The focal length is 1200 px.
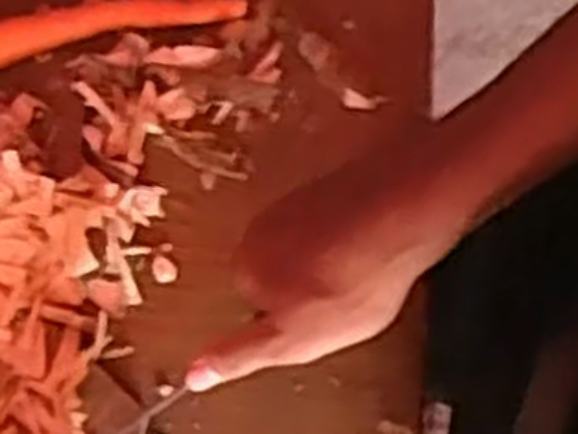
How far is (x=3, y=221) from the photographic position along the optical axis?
0.623m

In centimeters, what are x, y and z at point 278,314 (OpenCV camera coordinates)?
(-0.5, 4.2, 53.1)

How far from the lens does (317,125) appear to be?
67.2 centimetres

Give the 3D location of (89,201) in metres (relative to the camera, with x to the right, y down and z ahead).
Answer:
(-0.106, -0.008, 0.634)

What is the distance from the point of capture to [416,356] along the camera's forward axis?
25.47 inches

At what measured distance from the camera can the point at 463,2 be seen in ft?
5.012

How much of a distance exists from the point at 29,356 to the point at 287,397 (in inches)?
5.38

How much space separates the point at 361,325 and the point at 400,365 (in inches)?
5.43

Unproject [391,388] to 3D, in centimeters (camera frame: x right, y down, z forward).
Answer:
(5.2, 8.8, 64.5)

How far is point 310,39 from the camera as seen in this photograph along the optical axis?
0.679 metres

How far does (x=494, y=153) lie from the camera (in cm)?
45.7

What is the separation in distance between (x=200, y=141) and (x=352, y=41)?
104 mm

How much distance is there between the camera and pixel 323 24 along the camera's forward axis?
2.231ft

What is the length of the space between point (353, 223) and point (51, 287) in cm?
21.5

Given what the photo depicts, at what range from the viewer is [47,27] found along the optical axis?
653mm

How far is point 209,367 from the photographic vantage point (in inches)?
21.94
